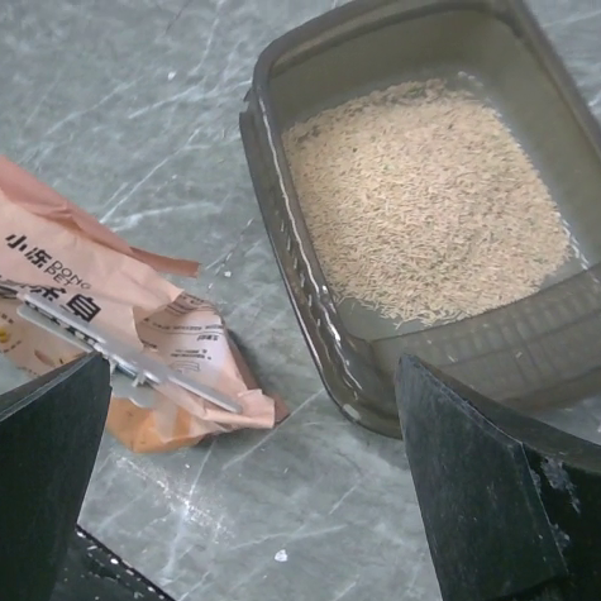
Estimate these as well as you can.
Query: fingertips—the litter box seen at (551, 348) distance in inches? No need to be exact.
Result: 10
